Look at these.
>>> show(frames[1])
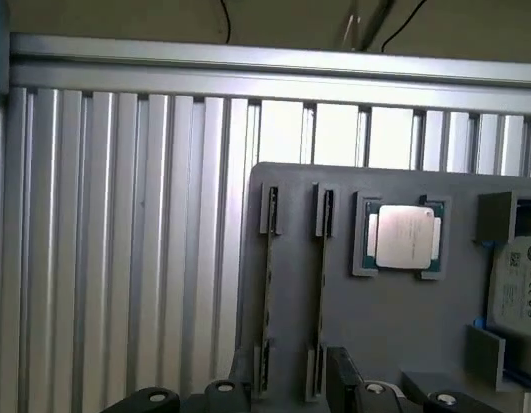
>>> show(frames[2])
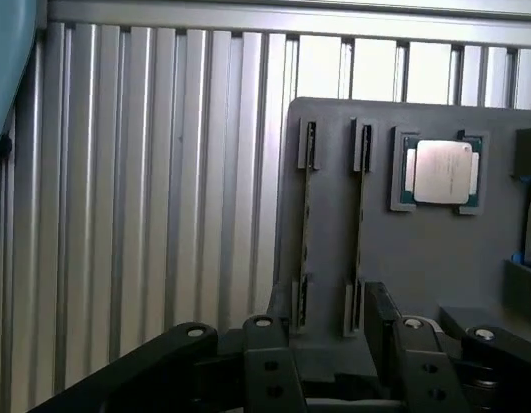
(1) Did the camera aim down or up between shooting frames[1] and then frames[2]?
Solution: Down
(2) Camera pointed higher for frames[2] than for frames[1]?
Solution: No
